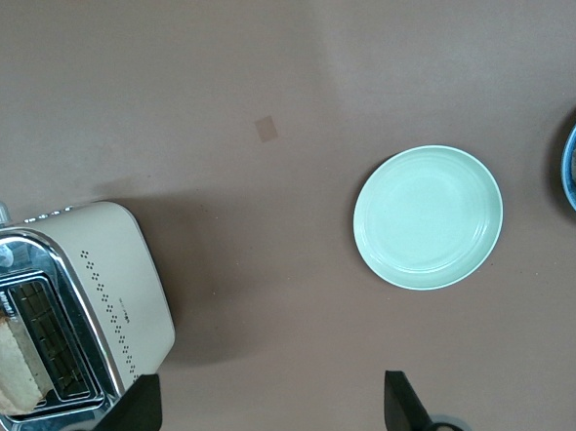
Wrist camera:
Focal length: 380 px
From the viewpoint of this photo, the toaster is 37.7 centimeters away.
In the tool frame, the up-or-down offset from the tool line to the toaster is 0.8 centimeters up.
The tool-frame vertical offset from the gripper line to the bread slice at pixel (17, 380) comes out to 10.2 centimeters down.
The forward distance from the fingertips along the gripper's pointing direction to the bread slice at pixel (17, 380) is 20.8 centimeters.
